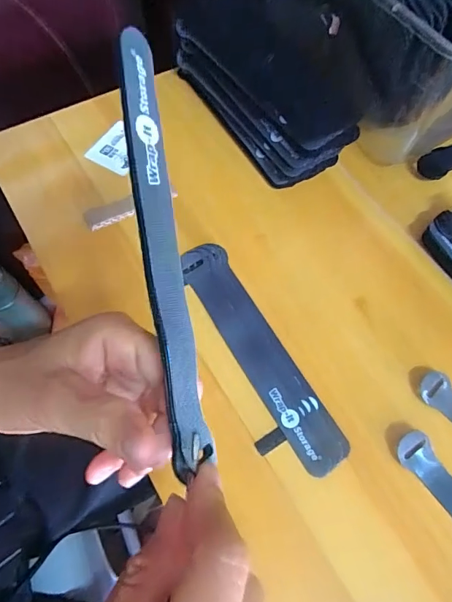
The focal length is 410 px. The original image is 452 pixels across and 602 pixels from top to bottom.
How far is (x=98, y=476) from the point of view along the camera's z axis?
0.22 m

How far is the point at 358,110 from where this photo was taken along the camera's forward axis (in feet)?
1.08

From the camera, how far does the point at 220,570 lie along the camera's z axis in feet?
0.43

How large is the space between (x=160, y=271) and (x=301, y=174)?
24.4 cm

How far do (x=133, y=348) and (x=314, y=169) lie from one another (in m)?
0.27

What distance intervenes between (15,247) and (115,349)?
1.875 feet

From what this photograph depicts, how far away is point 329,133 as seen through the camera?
13.62 inches

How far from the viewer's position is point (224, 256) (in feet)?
1.19

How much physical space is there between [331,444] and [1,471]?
260 mm

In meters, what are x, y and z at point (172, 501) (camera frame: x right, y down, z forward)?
(-0.021, 0.081, 0.171)

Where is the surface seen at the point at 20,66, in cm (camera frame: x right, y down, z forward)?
(-24.6, -28.2, 49.3)

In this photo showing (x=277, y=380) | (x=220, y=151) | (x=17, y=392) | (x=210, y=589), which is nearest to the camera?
(x=210, y=589)

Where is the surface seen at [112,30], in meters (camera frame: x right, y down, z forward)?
(-0.152, -0.363, 0.547)

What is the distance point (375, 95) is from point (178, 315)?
0.26 metres

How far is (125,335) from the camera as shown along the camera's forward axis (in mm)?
200

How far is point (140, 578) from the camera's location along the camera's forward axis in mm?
149

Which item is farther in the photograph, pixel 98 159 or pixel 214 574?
pixel 98 159

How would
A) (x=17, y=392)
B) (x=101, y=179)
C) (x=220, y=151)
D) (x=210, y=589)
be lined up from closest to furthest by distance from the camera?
(x=210, y=589) < (x=17, y=392) < (x=220, y=151) < (x=101, y=179)

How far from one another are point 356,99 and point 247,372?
238 mm

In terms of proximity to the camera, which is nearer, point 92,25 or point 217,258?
point 217,258

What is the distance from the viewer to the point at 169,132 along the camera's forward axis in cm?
47.1

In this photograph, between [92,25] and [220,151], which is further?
[92,25]

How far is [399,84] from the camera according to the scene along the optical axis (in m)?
0.31
